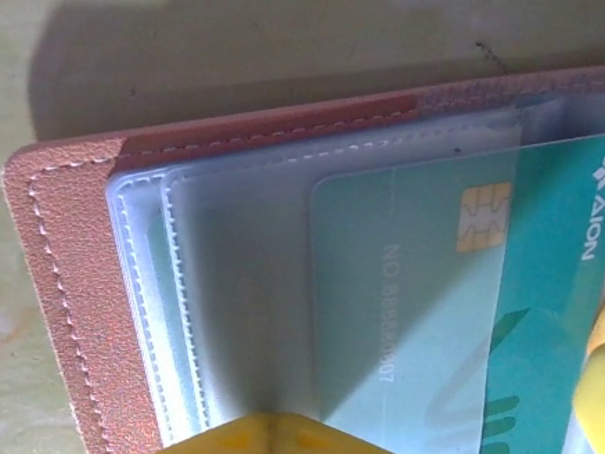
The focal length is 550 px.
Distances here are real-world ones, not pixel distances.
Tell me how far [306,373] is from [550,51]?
0.065 metres

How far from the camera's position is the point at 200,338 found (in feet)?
0.267

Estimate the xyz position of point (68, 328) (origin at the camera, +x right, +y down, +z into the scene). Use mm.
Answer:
(-35, 15, 78)

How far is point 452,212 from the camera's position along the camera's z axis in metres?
0.084

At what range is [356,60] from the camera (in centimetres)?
8.1

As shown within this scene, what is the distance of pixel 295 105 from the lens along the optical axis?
8.1 centimetres

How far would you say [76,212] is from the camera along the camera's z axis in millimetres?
71

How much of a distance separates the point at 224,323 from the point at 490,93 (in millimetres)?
53

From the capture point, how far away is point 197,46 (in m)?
0.074

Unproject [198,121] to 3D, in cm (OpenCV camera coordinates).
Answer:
(-1.4, -1.4, 7.4)

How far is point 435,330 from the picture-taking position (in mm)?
93

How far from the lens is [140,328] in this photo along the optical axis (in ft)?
0.260

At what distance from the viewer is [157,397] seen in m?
0.086

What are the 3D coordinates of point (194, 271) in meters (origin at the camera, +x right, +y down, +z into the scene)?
(-0.015, 0.006, 0.076)

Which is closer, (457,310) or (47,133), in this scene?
(47,133)

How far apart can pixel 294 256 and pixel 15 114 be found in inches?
1.68

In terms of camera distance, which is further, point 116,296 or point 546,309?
point 546,309

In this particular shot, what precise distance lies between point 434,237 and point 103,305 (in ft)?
0.166

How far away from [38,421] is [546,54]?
4.10 inches

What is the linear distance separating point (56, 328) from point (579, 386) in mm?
85
